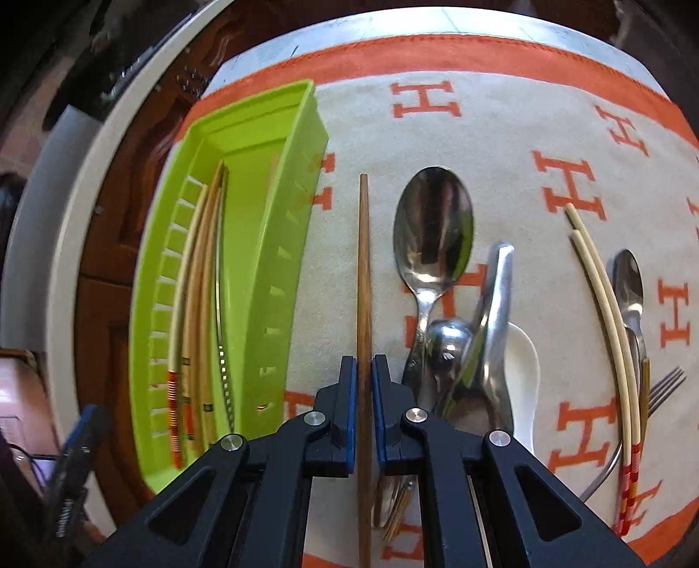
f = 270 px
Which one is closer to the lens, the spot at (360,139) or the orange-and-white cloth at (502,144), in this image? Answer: orange-and-white cloth at (502,144)
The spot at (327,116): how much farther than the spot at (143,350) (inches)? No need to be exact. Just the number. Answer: 1
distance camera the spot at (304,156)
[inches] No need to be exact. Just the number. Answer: 5
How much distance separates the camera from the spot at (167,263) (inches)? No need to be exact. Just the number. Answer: 6
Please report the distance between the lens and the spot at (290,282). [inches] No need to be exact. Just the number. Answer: 6
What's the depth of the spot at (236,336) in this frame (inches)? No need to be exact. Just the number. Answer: 6
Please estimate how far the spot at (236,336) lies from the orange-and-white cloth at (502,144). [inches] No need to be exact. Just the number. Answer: 8
